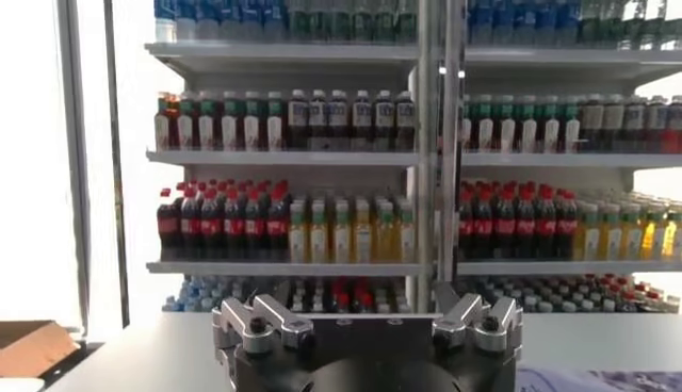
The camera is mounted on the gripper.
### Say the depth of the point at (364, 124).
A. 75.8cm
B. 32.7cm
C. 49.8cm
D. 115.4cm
D

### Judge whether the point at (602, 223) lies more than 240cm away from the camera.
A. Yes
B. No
B

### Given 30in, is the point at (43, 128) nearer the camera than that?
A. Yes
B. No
B

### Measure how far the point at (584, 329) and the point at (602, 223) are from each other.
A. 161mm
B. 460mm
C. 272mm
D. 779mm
D

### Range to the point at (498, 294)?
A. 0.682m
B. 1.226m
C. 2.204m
B

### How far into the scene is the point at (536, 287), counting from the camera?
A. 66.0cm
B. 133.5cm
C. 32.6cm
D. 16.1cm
B

